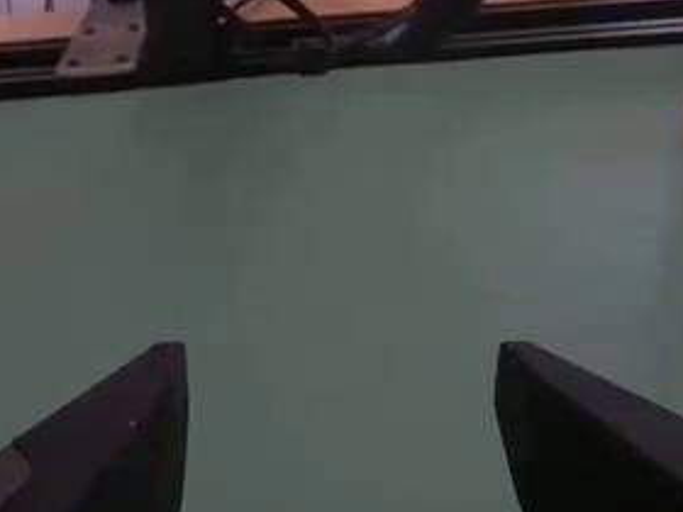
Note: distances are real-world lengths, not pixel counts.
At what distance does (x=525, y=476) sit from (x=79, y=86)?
1.458ft

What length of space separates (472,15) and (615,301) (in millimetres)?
257

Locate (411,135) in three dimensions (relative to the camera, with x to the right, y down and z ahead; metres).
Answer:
(0.036, -0.065, 0.431)

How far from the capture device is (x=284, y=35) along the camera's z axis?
50.4 cm

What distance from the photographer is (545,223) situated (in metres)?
0.368

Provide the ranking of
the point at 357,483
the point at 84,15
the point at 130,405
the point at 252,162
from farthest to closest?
1. the point at 84,15
2. the point at 252,162
3. the point at 357,483
4. the point at 130,405

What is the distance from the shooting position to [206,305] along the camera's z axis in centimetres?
33.0

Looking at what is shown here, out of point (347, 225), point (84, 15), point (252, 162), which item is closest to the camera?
point (347, 225)

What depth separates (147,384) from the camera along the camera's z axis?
8.9cm

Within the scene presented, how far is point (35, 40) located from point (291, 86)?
0.646 feet

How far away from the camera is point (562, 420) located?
88 millimetres

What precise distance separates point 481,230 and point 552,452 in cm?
27.8

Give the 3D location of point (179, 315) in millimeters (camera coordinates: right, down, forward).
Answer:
(-68, 25, 325)

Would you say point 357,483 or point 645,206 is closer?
point 357,483

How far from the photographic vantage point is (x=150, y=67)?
0.480 m

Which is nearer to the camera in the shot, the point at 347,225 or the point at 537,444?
the point at 537,444

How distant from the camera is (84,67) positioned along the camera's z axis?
481 mm

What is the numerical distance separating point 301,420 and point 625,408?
0.673 feet

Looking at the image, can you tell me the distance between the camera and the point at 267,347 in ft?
1.016

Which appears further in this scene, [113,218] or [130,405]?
[113,218]

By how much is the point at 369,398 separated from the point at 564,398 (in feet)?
0.671

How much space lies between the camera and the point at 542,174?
0.398m

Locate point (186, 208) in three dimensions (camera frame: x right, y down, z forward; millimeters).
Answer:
(-77, -24, 385)
